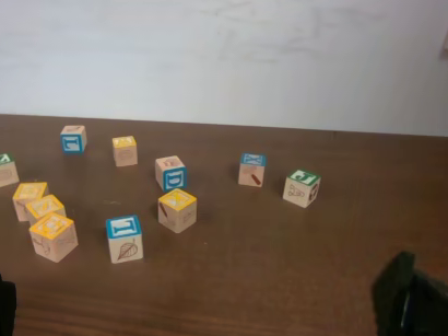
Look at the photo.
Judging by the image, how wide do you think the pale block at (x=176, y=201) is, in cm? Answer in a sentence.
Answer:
The width across the pale block at (x=176, y=201) works out to 3.9 cm.
